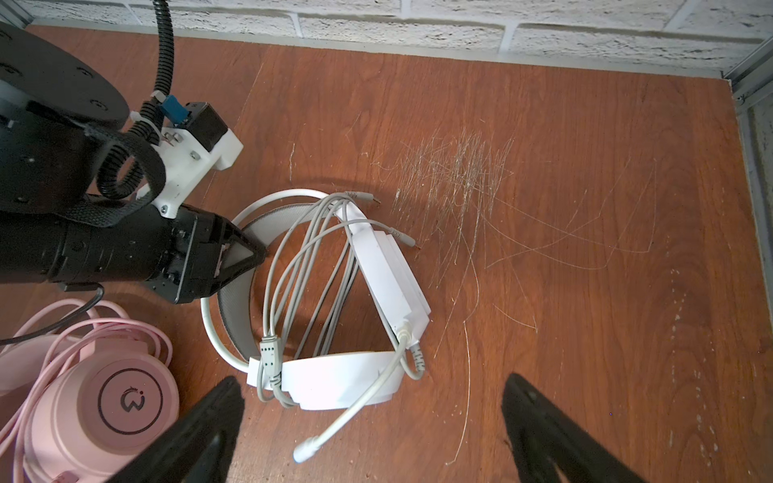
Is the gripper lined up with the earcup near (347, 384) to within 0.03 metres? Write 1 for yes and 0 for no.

0

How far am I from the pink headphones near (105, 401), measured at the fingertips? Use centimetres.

25.2 centimetres.

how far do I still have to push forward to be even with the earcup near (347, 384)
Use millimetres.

56 millimetres.

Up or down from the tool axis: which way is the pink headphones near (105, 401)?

Down.

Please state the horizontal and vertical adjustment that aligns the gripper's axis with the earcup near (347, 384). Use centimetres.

1.3 centimetres left and 7.4 centimetres down.

